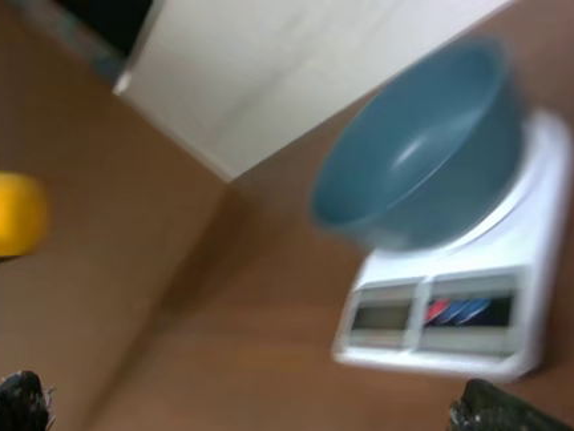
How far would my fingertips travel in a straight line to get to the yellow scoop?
About 277 mm from the yellow scoop.

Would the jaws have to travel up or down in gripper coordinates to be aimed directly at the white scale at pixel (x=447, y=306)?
You'd move down.

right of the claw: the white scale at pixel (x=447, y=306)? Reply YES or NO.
YES

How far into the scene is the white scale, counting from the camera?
Its depth is about 284 mm.

